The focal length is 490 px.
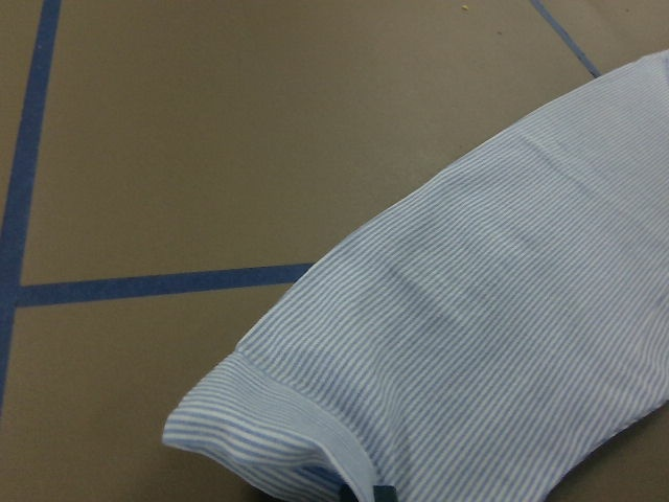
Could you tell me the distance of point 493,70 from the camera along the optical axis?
0.366 metres

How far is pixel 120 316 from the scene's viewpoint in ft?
0.635

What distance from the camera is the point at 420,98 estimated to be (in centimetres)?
32.5

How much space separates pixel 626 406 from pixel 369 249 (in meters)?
0.135

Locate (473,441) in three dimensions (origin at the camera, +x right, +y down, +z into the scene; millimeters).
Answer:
(55, 75, 194)

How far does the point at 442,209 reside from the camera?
261 mm

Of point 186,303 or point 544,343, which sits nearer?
point 186,303

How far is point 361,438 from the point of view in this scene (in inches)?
7.19

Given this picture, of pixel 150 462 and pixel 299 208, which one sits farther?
pixel 299 208

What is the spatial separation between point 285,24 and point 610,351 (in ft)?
0.950

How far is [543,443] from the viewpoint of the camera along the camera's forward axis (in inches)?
7.87

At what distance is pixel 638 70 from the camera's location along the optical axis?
0.413 meters

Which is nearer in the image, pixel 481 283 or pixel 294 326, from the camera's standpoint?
pixel 294 326

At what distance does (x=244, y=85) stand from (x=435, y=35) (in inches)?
6.78

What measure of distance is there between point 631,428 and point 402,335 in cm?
11.0

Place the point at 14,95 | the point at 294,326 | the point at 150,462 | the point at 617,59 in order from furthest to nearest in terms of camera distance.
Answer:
the point at 617,59, the point at 14,95, the point at 294,326, the point at 150,462

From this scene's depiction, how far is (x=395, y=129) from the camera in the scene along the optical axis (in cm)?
30.0

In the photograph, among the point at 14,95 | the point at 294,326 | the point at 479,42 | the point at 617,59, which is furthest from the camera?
the point at 617,59

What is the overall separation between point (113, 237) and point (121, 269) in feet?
0.057

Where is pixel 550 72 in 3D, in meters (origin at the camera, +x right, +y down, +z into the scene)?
(0.170, -0.143, 0.383)

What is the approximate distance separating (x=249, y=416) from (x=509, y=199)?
195 millimetres

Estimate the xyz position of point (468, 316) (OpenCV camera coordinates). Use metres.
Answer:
(0.062, 0.029, 0.226)

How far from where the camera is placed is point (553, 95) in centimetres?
36.4
